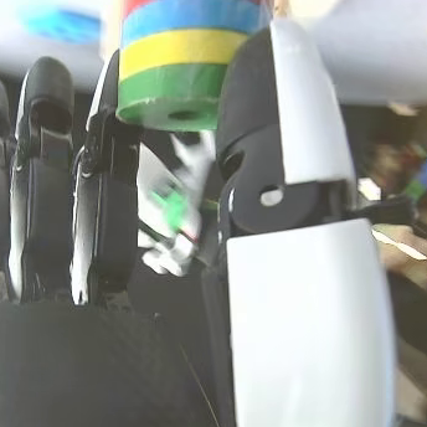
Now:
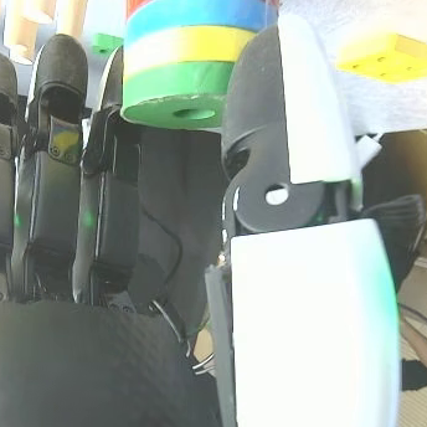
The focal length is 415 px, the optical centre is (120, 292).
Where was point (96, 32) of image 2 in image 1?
hidden
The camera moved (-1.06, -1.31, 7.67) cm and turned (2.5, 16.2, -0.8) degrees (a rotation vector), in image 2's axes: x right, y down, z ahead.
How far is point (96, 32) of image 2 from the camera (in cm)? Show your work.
In image 1: hidden, so can't triangulate
Estimated depth ≈ 33.2 cm
